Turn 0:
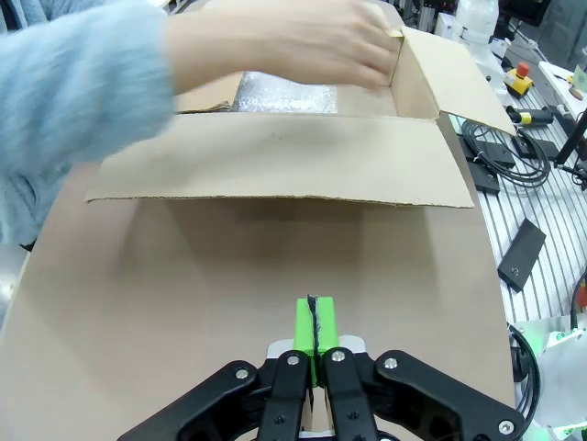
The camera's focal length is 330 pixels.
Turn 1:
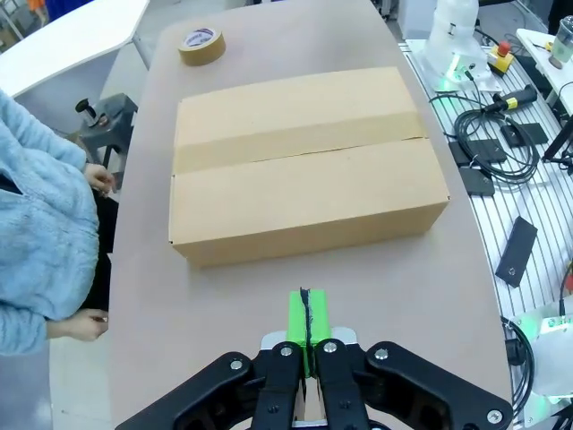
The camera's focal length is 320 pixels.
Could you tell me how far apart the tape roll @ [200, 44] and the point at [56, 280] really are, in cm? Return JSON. {"estimate_cm": 58.7}
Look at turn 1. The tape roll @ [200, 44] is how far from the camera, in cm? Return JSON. {"estimate_cm": 63.9}
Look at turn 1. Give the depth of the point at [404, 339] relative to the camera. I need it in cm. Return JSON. {"estimate_cm": 39.7}
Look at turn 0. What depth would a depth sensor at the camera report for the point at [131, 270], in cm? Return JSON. {"estimate_cm": 34.2}
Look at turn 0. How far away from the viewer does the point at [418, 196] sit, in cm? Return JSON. {"estimate_cm": 25.2}
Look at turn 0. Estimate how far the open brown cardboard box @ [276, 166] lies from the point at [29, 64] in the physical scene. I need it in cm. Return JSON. {"estimate_cm": 21.2}
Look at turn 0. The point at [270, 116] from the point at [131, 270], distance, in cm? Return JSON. {"estimate_cm": 22.6}
